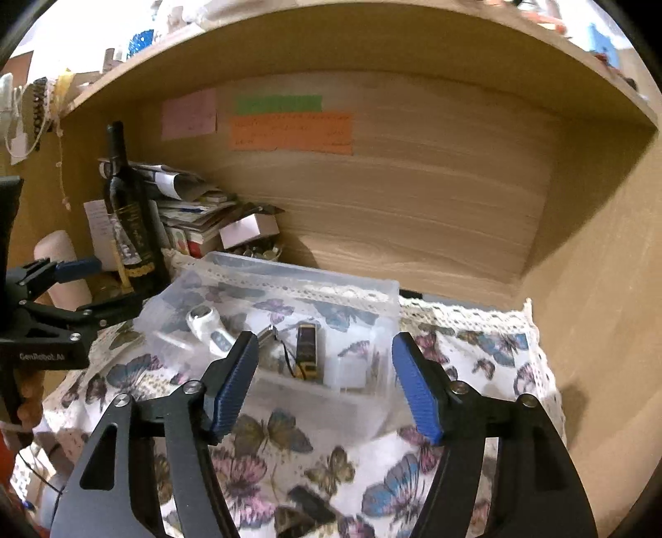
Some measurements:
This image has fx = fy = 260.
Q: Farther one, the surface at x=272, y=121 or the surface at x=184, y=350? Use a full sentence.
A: Comparing the surface at x=272, y=121 with the surface at x=184, y=350, the object at greater depth is the surface at x=272, y=121.
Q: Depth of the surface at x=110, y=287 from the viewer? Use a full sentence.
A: In this image, the depth of the surface at x=110, y=287 is roughly 37 cm.
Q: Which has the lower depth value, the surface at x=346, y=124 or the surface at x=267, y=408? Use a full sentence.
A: Depth-wise, of the surface at x=346, y=124 and the surface at x=267, y=408, the nearer is the surface at x=267, y=408.
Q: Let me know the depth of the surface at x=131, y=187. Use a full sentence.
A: The picture puts the surface at x=131, y=187 at a depth of 27 cm.
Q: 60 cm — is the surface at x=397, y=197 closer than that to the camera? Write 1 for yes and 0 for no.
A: 1
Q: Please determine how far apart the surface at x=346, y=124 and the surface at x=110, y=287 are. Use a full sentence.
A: The surface at x=346, y=124 and the surface at x=110, y=287 sit about 52 cm from each other.
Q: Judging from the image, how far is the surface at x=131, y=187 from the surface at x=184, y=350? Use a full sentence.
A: The distance separating the surface at x=131, y=187 and the surface at x=184, y=350 is roughly 24 cm.
